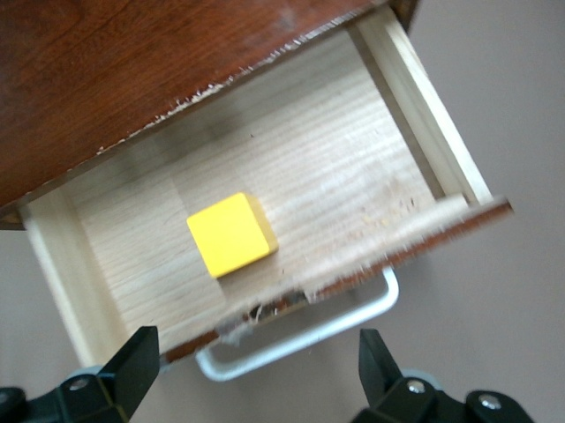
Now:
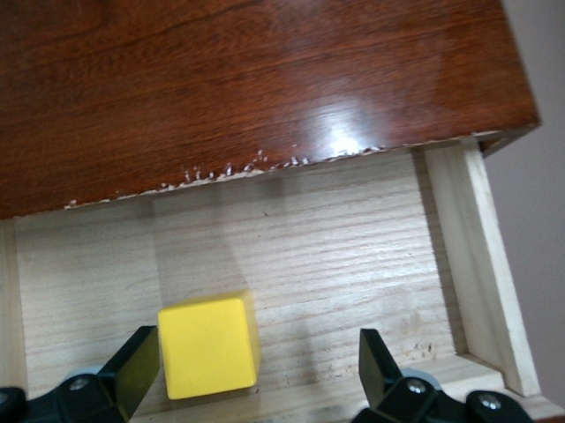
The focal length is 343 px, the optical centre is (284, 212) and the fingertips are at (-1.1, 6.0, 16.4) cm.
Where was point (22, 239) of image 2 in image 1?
[81, 210]
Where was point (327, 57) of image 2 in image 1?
out of view
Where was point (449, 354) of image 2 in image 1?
[429, 201]
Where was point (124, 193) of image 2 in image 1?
[133, 131]
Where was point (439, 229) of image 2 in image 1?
[396, 104]
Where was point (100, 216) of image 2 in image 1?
[129, 176]
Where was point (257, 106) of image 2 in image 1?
[205, 39]
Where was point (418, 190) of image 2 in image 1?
[370, 78]
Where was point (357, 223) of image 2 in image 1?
[327, 120]
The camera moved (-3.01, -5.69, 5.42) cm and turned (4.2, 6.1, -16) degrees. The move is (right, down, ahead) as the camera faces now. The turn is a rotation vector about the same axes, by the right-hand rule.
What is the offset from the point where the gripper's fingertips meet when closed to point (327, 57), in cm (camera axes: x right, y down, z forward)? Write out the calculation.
Match in image 1: out of view, so can't triangulate
Depth by eye ≈ 17.1 cm
Right of the camera = (x − centre x) × depth / focal length = (327 − 284) × 17.1 / 343 = 2.1 cm
Down from the camera = (y − centre y) × depth / focal length = (57 − 212) × 17.1 / 343 = -7.7 cm
From the fingertips = (right, down, depth) − fingertips = (2.1, -7.7, 17.1) − (-1.1, 6.0, 16.4) = (3.2, -13.7, 0.7) cm
Between the fingers? no
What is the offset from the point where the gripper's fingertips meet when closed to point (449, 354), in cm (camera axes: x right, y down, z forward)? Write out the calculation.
Match in image 1: (429, 201)
Lens distortion: small
With the camera's turn undone = (429, 201) rotated by (-4.2, -6.1, 16) degrees = (383, 260)
Disparity in y = 260 − 354 = -94 px
Pixels from centre = 260 − 212 = 48 px
Depth = (focal length × move down − pixels from centre × move ahead) / disparity = (343 × (-5.69) − 48 × 5.42) / (-94) = (-1951.67 − 260.16) / (-94) = -2211.83 / (-94) = 23.5 cm
Right of the camera ≈ 11.4 cm
Down from the camera ≈ 9.9 cm
From the fingertips = (right, down, depth) − fingertips = (11.4, 9.9, 23.5) − (-1.1, 6.0, 16.4) = (12.5, 3.9, 7.1) cm
Between the fingers? no
